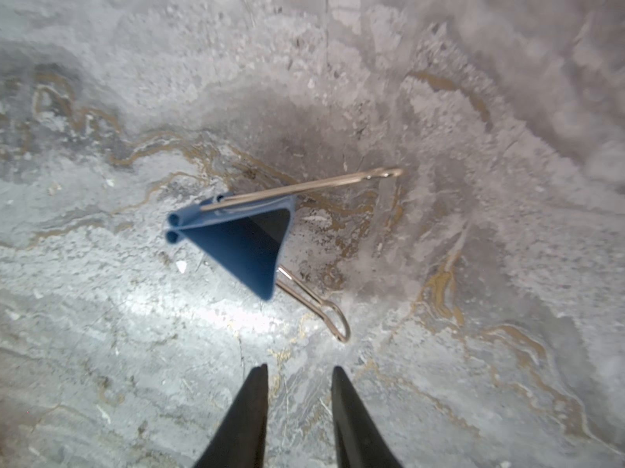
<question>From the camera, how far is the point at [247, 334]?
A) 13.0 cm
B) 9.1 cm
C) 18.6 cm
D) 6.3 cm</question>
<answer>A</answer>
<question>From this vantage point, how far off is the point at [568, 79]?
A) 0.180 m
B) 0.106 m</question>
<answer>B</answer>
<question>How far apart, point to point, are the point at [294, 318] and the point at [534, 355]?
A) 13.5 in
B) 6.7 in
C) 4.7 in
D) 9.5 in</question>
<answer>C</answer>
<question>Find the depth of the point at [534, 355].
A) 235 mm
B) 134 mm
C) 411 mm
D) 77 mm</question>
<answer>B</answer>
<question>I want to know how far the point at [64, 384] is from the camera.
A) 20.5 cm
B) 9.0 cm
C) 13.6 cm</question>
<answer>C</answer>
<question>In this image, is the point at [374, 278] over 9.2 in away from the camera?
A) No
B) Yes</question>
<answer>A</answer>
